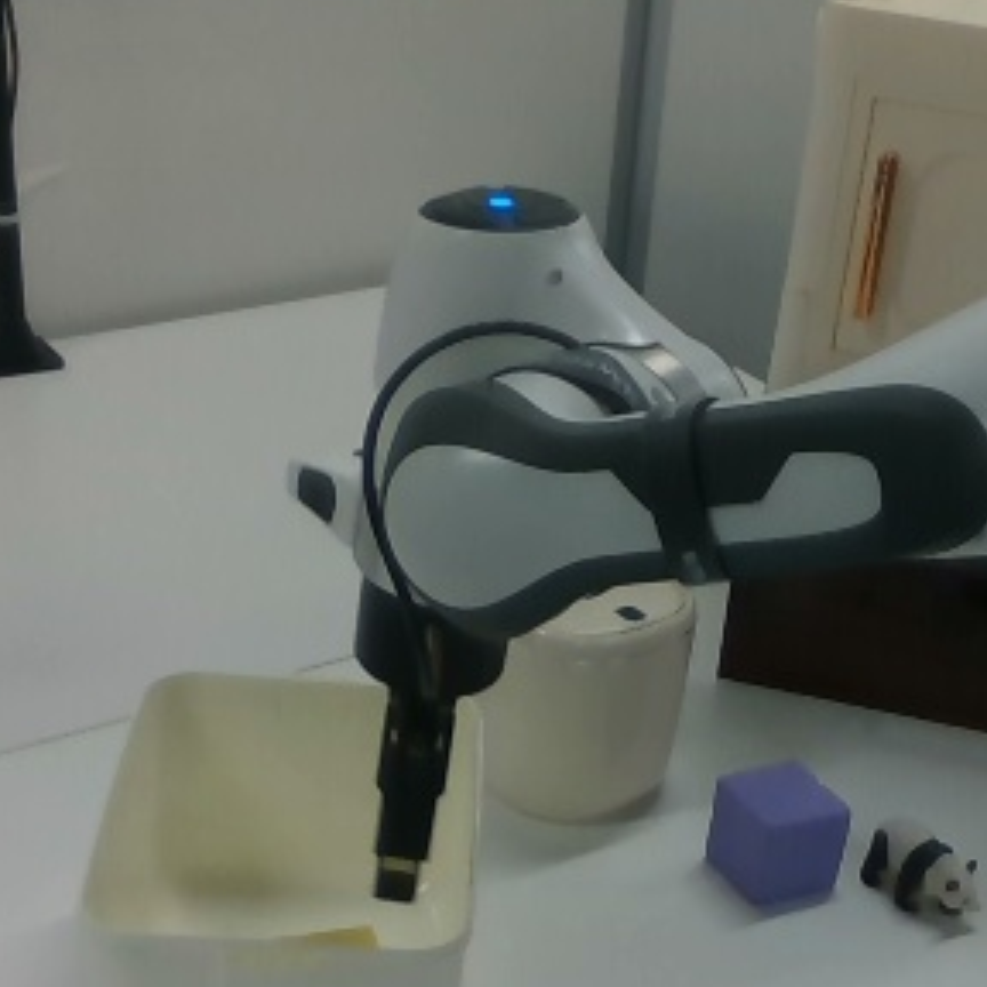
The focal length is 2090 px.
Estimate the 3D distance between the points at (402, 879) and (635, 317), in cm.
31.0
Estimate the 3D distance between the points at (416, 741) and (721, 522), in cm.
28.2
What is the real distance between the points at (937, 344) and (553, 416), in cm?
15.3
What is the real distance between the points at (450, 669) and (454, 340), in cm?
16.9
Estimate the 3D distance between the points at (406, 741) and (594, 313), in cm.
24.0
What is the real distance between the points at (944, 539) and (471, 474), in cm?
18.2
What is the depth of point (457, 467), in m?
0.79
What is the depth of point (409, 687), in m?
0.99
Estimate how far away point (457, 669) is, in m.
0.98
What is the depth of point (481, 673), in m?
0.99
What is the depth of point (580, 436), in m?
0.77
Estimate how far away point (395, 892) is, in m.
1.03
